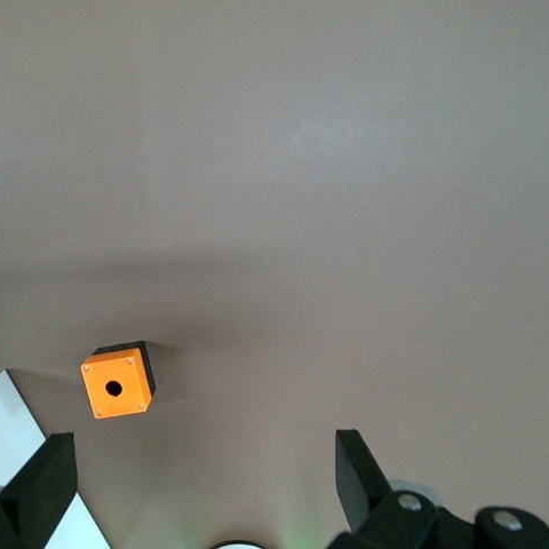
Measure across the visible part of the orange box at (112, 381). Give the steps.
True size ≈ 8.8 cm
Edge pixels: (86, 387), (153, 374)
Size in pixels = √((153 − 86)² + (387 − 374)²) = 68 px
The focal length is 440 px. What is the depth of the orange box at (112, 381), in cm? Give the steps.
Distance from the camera = focal length × true size ÷ size in pixels = 440 × 8.8 ÷ 68 = 56.9 cm
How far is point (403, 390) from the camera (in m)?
0.627
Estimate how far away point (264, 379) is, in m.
0.632
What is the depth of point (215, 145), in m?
0.567
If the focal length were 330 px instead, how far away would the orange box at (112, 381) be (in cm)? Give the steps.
Distance from the camera = focal length × true size ÷ size in pixels = 330 × 8.8 ÷ 68 = 42.7 cm
